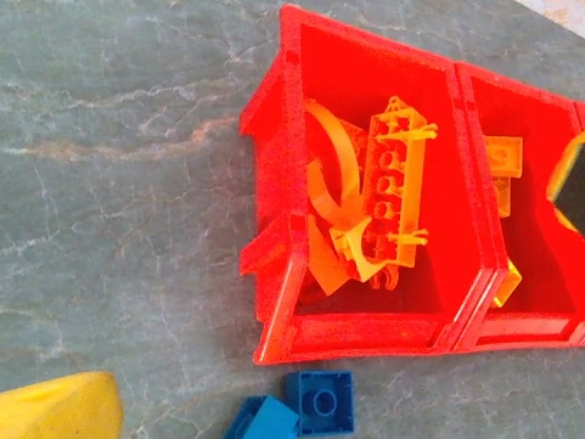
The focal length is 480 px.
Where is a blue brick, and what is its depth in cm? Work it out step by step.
Pixel: (320, 395)
Endpoints: (318, 372), (321, 435)
Apparent span = sqrt((321 - 318)**2 + (435 - 372)**2) = 63 px
Actual span ~ 3.2 cm
Distance = focal length * actual span / apparent span = 480 * 3.2 / 63 = 24.4 cm
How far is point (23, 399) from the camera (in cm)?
7.9
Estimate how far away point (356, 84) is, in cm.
29.9
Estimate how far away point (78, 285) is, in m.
0.231
